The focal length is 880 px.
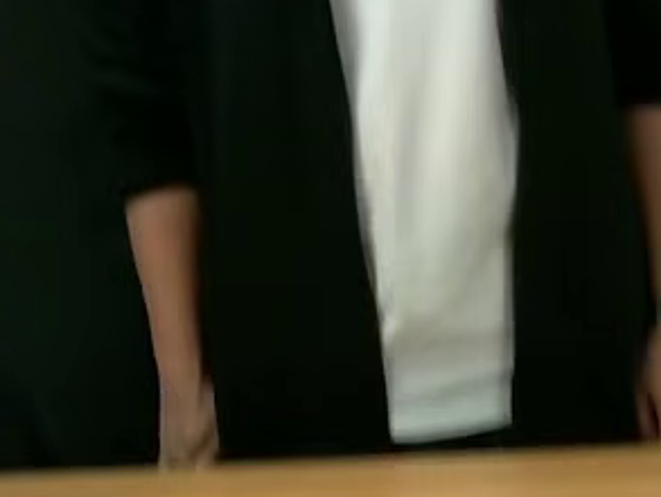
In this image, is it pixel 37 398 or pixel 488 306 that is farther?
pixel 37 398

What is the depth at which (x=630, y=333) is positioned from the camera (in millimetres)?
690

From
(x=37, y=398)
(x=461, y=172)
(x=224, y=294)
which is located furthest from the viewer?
(x=37, y=398)

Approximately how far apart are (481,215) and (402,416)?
178mm

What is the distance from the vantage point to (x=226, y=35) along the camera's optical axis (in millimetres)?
682

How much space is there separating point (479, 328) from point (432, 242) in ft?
0.263

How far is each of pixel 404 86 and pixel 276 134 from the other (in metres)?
0.104

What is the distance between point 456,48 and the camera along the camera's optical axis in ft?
2.155

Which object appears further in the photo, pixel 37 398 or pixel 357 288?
pixel 37 398

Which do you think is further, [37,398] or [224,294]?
[37,398]

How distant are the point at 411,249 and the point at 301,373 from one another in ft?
0.457

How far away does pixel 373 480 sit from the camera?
2.182ft

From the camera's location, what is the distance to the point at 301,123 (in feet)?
2.249

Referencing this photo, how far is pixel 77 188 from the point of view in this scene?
86.3 cm

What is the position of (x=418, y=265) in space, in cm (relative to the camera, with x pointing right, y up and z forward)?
(7.0, -1.4, 68.7)

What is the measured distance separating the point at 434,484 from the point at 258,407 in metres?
0.171

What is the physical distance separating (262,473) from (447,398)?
0.161 meters

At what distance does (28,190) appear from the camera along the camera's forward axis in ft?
2.842

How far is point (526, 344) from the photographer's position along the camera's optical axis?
2.280 ft

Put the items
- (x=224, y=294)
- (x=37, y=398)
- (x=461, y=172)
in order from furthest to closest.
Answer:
(x=37, y=398) > (x=224, y=294) > (x=461, y=172)

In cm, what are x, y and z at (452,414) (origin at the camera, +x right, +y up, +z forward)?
(10.1, -13.7, 71.3)

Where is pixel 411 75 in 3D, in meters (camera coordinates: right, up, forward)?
(0.062, 0.126, 0.664)

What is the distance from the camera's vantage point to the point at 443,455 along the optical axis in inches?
28.41
